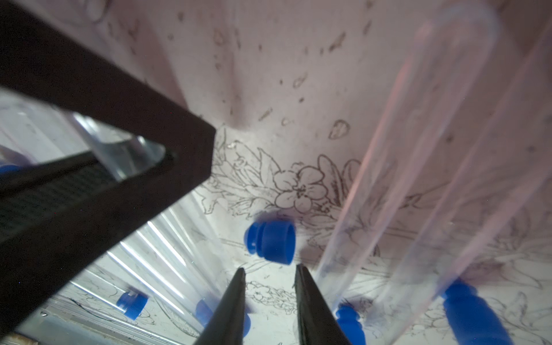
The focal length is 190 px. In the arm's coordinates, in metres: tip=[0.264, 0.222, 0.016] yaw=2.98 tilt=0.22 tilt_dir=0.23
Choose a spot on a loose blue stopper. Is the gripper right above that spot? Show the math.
Loose blue stopper: pixel (270, 242)
Where the gripper would land: (276, 261)
Offset right in the picture ~ 0.000 m
Offset up in the picture ~ 0.026 m
Picture right, in the arm's axes = (cos(yaw), sin(yaw)) = (cos(2.98), sin(2.98)) = (-0.987, 0.161)
Picture up, in the arm's axes = (-sin(yaw), cos(yaw)) = (-0.161, -0.987)
Move = offset right * picture right + offset up * picture up = 0.000 * (-0.987, 0.161) + 0.026 * (-0.161, -0.987) = (-0.004, -0.026) m
Target = tip + move = (0.264, 0.222) + (-0.004, -0.026) = (0.260, 0.196) m
Length of the move = sqrt((-0.004)**2 + (-0.026)**2) = 0.026 m
Lined up (within 0.02 m)? 0.026 >= 0.02, so no
